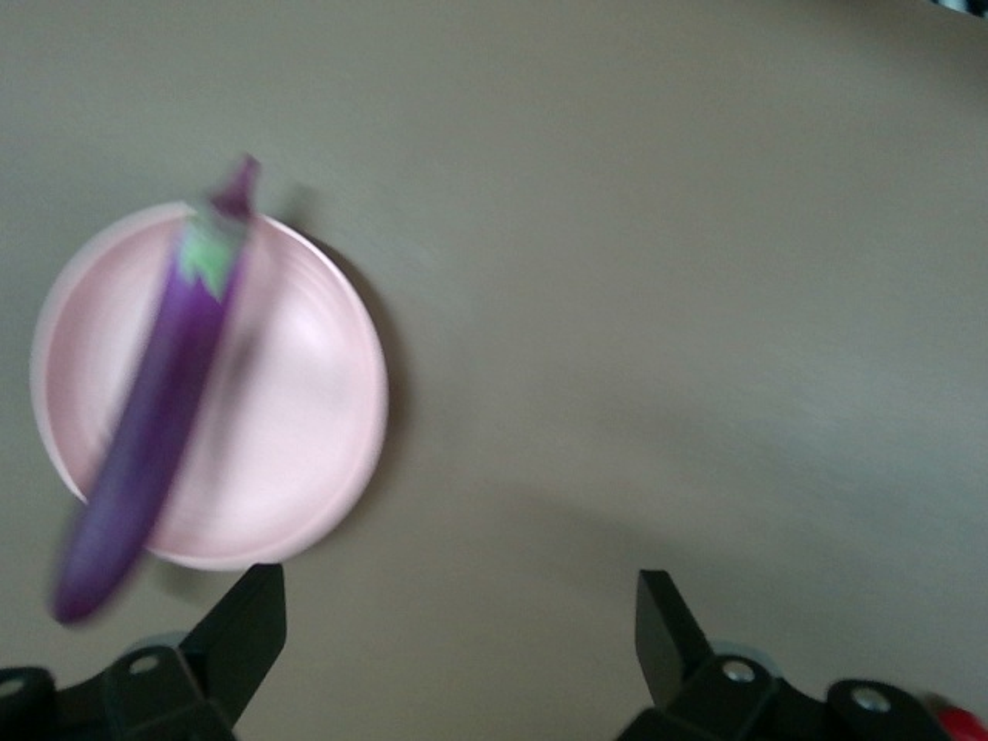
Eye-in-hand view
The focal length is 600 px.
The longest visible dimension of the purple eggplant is 0.245 m.
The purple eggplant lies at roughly 0.294 m from the camera.
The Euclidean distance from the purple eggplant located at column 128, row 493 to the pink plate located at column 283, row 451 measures 0.079 m.
